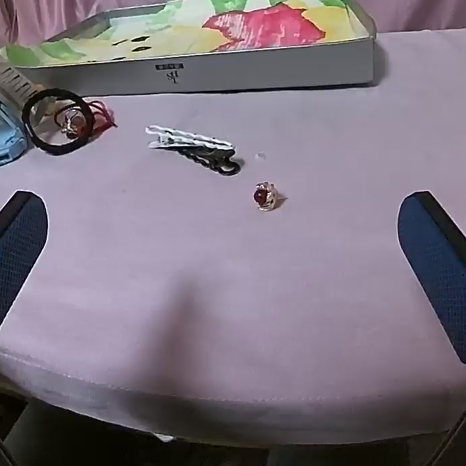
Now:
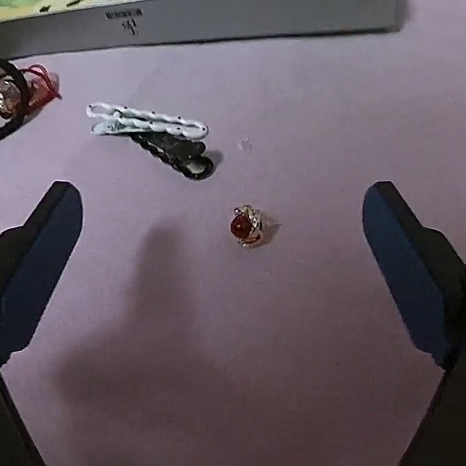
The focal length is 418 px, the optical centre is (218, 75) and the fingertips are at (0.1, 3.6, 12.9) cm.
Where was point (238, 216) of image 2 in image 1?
[259, 189]
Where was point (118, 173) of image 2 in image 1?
[169, 172]
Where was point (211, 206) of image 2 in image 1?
[238, 189]
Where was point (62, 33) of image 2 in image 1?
[115, 80]
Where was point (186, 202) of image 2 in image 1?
[220, 187]
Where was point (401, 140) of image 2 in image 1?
[378, 156]
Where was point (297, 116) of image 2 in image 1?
[298, 139]
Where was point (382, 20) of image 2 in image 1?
[363, 77]
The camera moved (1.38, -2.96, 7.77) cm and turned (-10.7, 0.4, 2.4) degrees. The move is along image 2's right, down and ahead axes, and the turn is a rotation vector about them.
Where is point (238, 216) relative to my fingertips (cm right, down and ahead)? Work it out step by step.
In image 1: (259, 189)
Lens distortion: small
Without the rotation = (259, 189) rotated by (10.7, -0.4, -2.4) degrees = (258, 107)
Disparity in y = 107 − 216 = -109 px
Pixels from centre = 107 − 75 = 32 px
Depth = (focal length × move down − pixels from centre × move ahead) / disparity = (418 × (-2.96) − 32 × 7.77) / (-109) = (-1237.28 − 248.64) / (-109) = -1485.92 / (-109) = 13.6 cm
Right of the camera ≈ 0.7 cm
Down from the camera ≈ 4.8 cm
Offset = (right, down, depth) − fingertips = (0.7, 4.8, 13.6) − (0.1, 3.6, 12.9) = (0.6, 1.2, 0.7) cm
Between the fingers? maybe
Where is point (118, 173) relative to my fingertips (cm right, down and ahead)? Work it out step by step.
In image 1: (169, 172)
Lens distortion: small
Without the rotation = (169, 172) rotated by (10.7, -0.4, -2.4) degrees = (170, 94)
Disparity in y = 94 − 173 = -79 px
Pixels from centre = 94 − 75 = 19 px
Depth = (focal length × move down − pixels from centre × move ahead) / disparity = (418 × (-2.96) − 19 × 7.77) / (-79) = (-1237.28 − 147.63) / (-79) = -1384.91 / (-79) = 17.5 cm
Right of the camera ≈ -4.4 cm
Down from the camera ≈ 4.3 cm
Offset = (right, down, depth) − fingertips = (-4.4, 4.3, 17.5) − (0.1, 3.6, 12.9) = (-4.5, 0.7, 4.6) cm
Between the fingers? no
